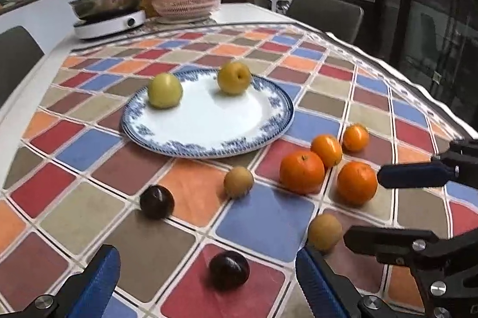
Q1. Picture this frame reflected across its vertical center line. On which side of the round dark purple-brown fruit at pixel 156,201, right or left, does the rough tan round fruit at pixel 238,181 land?
A1. left

Q2. If a flash went off at the camera, which object would its light reach last, the yellow-green fruit at pixel 166,87 or the small orange at pixel 301,171?
A2. the yellow-green fruit

Q3. Suppose a bug flipped the camera feed horizontally. Would the small orange at pixel 301,171 then show up to the left or right of the round dark purple-brown fruit at pixel 156,201?
A3. left

Q4. Towing the small orange at pixel 301,171 and the yellow-green fruit at pixel 166,87 away from the lens together, is the small orange at pixel 301,171 the trailing one?
A4. yes

Q5. Suppose something hits the yellow-green fruit at pixel 166,87 on the side next to the rough tan round fruit at pixel 238,181. Does the yellow-green fruit at pixel 166,87 move right or left in the image?
A5. left

